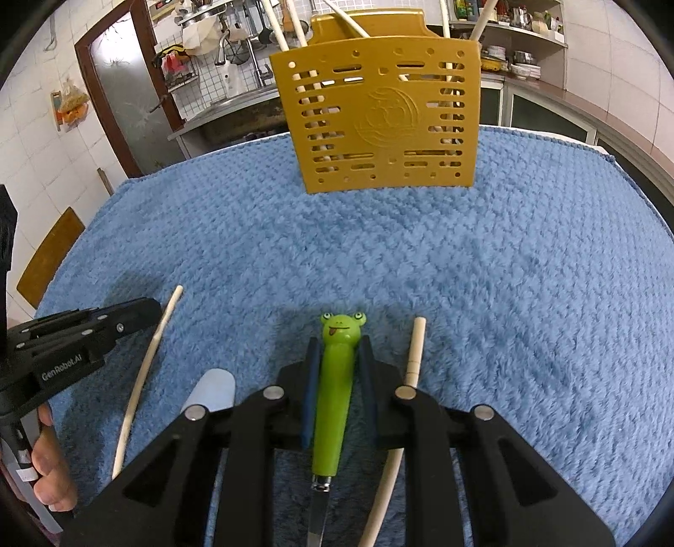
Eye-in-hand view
Check whether the distance from the camera to the green frog-handled utensil @ (337, 379) is below 20 centimetres.
Answer:
yes
Is it the surface at (461, 269) or the pale blue handle @ (213, 389) that's farther from the camera?
Answer:
the surface at (461, 269)
the surface at (397, 271) further than 30 centimetres from cam
Answer:
no
Estimate the real-world distance between the pale blue handle @ (213, 389) and the green frog-handled utensil @ (337, 379).
Answer:
7.1 centimetres
what is distance of the surface at (163, 217) to the camera
Answer:
26.5 centimetres
